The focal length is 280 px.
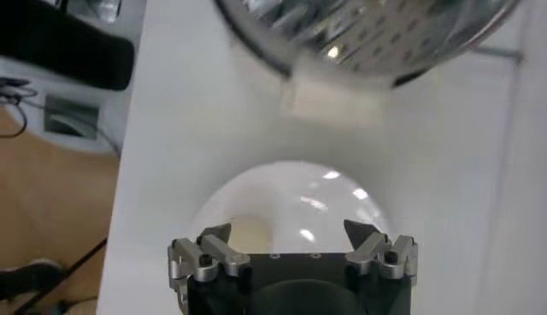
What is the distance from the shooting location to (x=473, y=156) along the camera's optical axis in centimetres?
44.5

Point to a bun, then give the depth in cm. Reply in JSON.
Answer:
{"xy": [253, 235], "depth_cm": 41.6}

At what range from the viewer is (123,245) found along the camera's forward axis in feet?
1.350

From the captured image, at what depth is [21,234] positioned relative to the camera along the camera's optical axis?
1.113 meters

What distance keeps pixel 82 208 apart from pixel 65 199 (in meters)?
0.076

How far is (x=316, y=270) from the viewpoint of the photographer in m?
0.149

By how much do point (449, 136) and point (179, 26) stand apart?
45.0 cm

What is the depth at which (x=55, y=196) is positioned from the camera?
1.118 metres

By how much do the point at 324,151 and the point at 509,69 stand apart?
329mm

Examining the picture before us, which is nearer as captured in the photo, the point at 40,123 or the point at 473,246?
the point at 473,246

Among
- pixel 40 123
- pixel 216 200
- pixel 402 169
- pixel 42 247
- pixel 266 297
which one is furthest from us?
pixel 42 247

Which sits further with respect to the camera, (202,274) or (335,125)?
(335,125)

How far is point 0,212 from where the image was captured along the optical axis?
111.1cm

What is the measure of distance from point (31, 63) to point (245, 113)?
63.7cm

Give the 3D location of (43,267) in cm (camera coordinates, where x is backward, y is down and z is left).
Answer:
(-105.9, 39.7, 88.5)

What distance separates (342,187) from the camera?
0.415 meters

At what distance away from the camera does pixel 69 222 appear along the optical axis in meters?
1.120

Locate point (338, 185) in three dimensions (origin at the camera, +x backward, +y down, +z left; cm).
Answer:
(-41.5, 3.3, -9.2)
